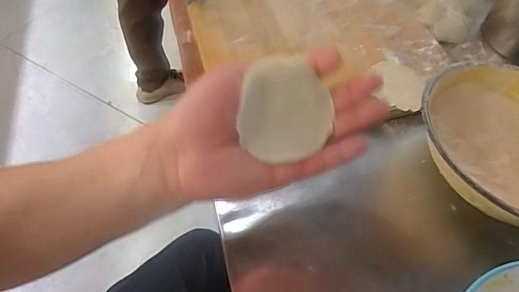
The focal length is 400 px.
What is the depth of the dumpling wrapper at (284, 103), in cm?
28.8
